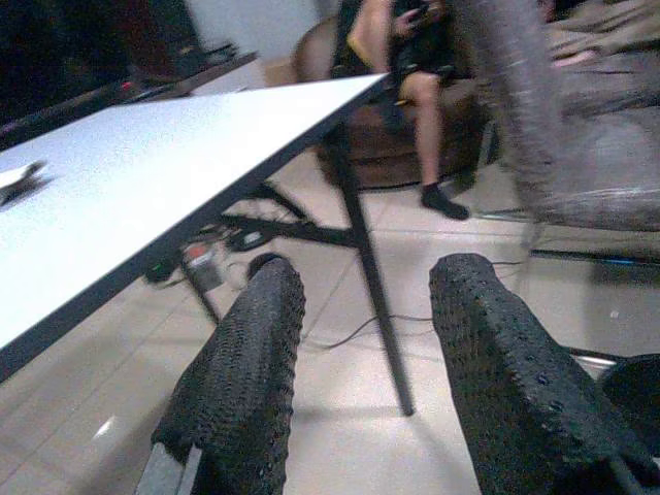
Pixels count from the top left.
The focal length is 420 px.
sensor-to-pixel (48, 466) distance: 1013 mm
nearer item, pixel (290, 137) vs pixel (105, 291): Pixel (105, 291)
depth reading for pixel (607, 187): 700 mm
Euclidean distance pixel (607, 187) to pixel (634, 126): 258 mm
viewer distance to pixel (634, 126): 848 mm
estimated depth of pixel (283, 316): 77 mm
